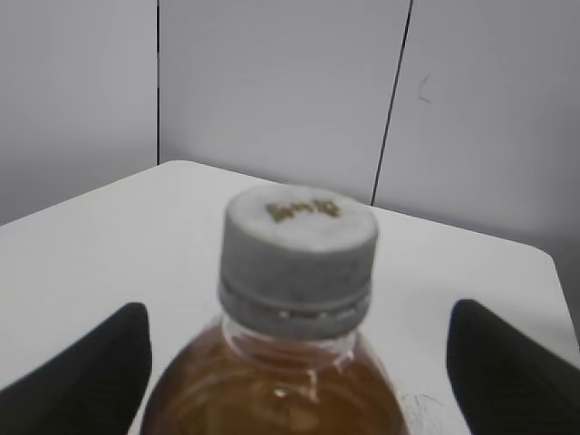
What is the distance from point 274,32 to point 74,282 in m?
0.417

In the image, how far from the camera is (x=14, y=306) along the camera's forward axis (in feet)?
1.160

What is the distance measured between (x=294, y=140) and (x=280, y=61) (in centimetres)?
11.4

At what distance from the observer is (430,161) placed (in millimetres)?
595

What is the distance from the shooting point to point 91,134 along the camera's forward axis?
25.11 inches

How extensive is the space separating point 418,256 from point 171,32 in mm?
488

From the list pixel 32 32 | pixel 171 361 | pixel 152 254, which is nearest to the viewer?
pixel 171 361

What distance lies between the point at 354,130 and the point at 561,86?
0.246 m

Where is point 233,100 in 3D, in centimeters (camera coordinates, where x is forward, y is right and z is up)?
(67.3, -8.5, 15.5)

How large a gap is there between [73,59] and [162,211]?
9.34 inches

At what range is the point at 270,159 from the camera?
681 millimetres

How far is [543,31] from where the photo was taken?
502 mm

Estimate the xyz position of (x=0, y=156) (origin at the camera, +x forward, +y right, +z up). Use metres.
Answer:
(0.536, -0.345, 0.055)

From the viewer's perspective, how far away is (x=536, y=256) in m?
0.530

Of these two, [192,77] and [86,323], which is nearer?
[86,323]

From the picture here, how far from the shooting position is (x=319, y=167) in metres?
0.658

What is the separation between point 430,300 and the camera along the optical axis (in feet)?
1.384

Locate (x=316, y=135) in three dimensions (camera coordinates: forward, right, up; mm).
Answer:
(644, 39, 97)

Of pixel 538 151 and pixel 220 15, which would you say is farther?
pixel 220 15

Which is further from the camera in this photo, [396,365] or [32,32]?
[32,32]

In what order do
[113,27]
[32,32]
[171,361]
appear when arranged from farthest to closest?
[113,27] > [32,32] > [171,361]

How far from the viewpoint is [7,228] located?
0.462 metres

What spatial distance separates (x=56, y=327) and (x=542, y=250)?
21.37 inches
